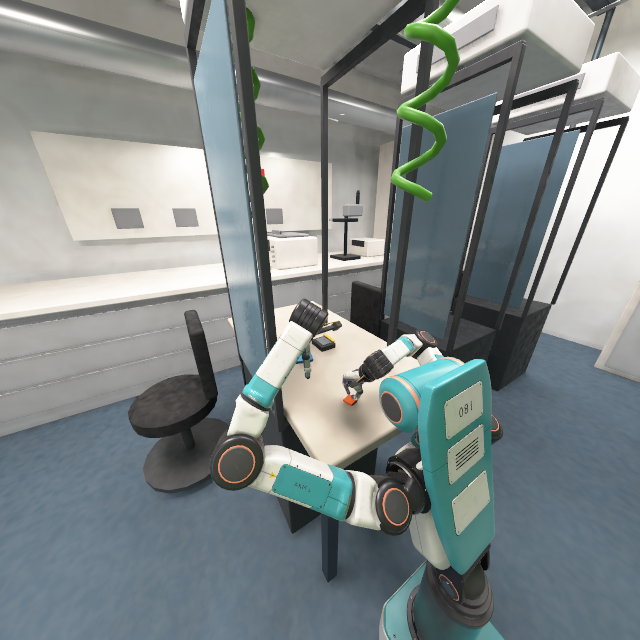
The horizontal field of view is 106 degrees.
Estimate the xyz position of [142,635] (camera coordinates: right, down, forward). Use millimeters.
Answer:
(-676, 1201, 916)

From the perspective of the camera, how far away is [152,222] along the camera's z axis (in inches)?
105.35

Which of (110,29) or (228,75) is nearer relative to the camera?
(228,75)

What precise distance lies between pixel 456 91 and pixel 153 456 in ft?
8.95

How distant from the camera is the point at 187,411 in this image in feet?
4.16

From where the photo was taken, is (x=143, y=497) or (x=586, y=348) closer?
(x=143, y=497)

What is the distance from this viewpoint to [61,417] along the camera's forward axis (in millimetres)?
1902

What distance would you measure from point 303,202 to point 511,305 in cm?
284.1

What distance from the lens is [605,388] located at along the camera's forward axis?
7.099ft

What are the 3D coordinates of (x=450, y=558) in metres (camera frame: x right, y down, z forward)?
(0.300, 0.549, 0.554)

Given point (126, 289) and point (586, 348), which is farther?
point (586, 348)

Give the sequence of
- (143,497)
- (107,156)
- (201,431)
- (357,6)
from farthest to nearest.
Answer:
(107,156) → (201,431) → (143,497) → (357,6)

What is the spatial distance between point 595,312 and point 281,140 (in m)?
4.31

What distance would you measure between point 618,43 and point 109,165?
495.9cm

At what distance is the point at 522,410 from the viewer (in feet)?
6.35

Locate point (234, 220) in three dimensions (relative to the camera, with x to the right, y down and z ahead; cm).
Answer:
(-27.5, -32.0, 77.4)

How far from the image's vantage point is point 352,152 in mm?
3712

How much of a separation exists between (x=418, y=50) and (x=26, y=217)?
343.9cm

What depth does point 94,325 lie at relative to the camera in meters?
1.81

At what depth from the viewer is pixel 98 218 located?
2445 mm

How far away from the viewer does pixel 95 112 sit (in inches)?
89.23

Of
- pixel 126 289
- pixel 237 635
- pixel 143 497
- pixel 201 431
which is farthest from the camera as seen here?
pixel 126 289

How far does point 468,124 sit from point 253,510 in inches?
85.08
